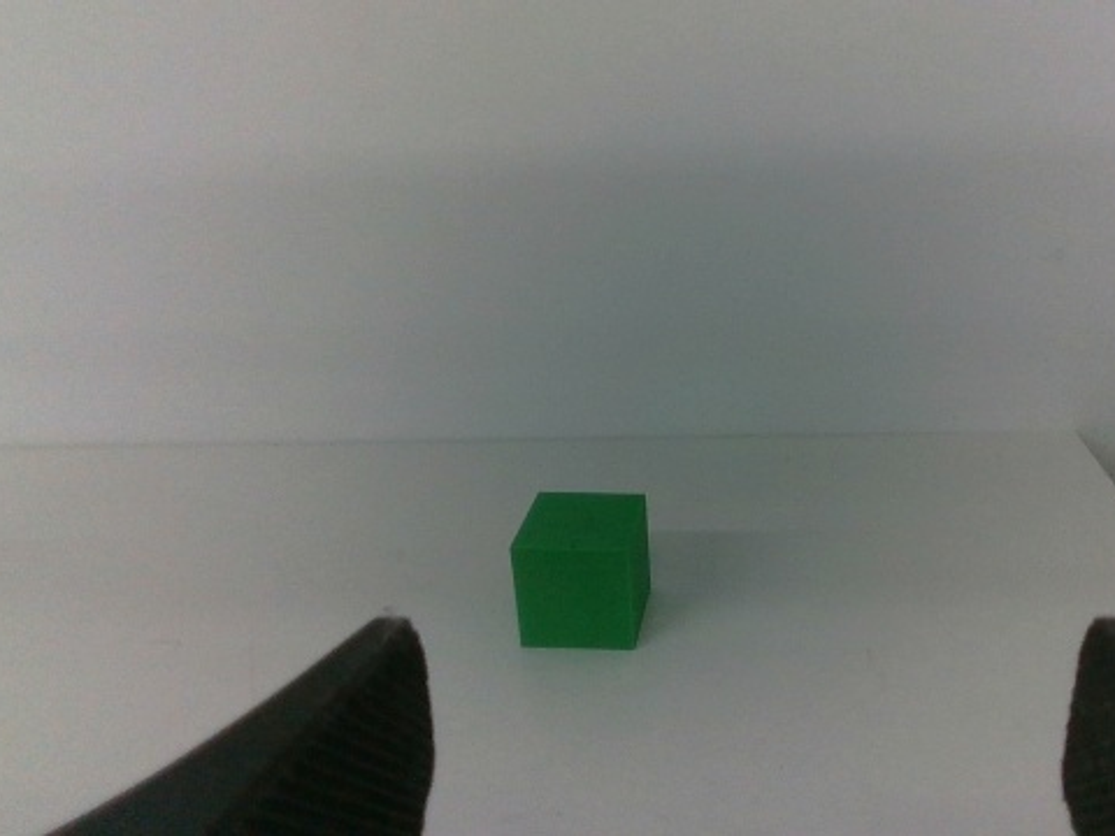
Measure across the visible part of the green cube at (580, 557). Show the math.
Real span ≈ 6.8 cm
Edge pixels: (580, 493), (580, 646)
Span in the image = 646 - 493 = 153 px
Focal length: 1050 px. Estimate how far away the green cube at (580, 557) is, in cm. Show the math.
Depth = focal length * real span / span in the image = 1050 * 6.8 / 153 = 46.7 cm
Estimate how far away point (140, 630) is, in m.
0.477
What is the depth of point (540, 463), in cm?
63.2
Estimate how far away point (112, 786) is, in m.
0.383
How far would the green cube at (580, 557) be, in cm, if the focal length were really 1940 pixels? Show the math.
Depth = focal length * real span / span in the image = 1940 * 6.8 / 153 = 86.2 cm
